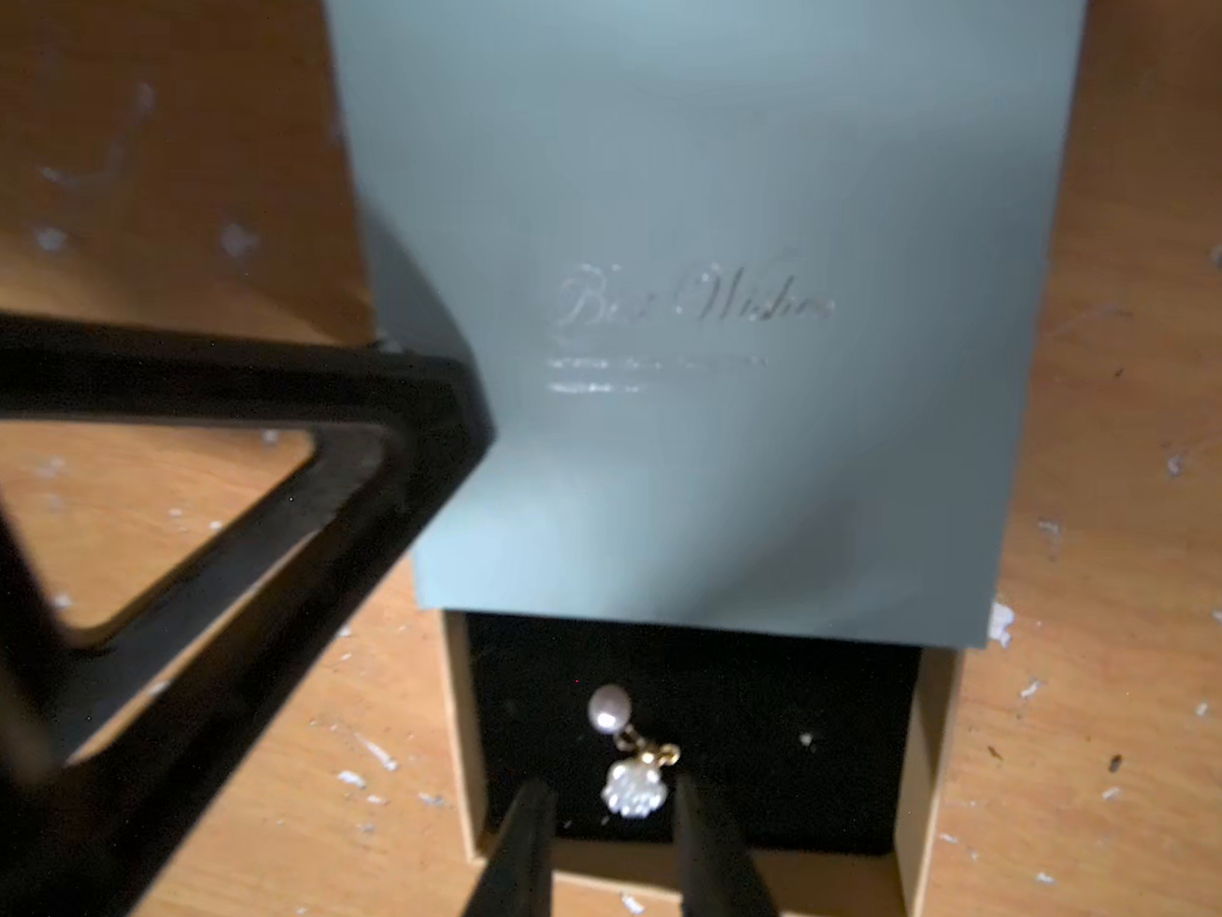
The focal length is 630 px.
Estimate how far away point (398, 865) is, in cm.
18.5
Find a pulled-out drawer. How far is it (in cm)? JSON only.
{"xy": [926, 774], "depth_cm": 10.9}
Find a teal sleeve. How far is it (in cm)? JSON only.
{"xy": [711, 288], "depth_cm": 8.4}
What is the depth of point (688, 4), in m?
0.075
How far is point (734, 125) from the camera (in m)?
0.078
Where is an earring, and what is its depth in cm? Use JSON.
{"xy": [626, 773], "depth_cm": 12.6}
